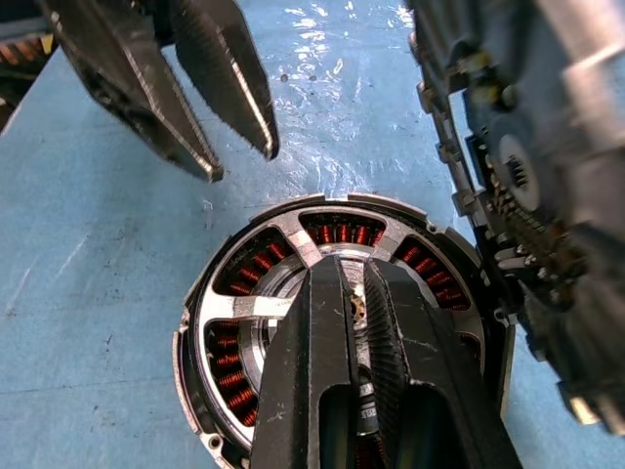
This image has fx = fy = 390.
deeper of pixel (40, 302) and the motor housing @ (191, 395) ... pixel (40, 302)
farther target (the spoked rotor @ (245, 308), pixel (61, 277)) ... pixel (61, 277)
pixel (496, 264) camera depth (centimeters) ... 9
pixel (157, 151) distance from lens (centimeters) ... 9
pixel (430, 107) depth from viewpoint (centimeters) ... 10
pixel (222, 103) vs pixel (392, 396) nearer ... pixel (392, 396)
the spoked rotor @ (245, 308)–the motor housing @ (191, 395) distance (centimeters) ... 3
